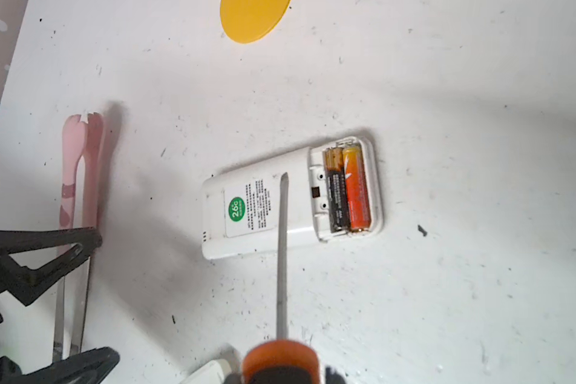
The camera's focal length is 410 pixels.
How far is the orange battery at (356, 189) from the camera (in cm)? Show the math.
True span ≈ 4.4 cm
Edge pixels: (352, 145), (361, 230)
Span in pixels = √((361 - 352)² + (230 - 145)²) = 85 px
Distance = focal length × true span / span in pixels = 410 × 4.4 / 85 = 21.2 cm
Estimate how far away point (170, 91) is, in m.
0.36
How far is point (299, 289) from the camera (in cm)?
24.7
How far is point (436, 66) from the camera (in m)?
0.22
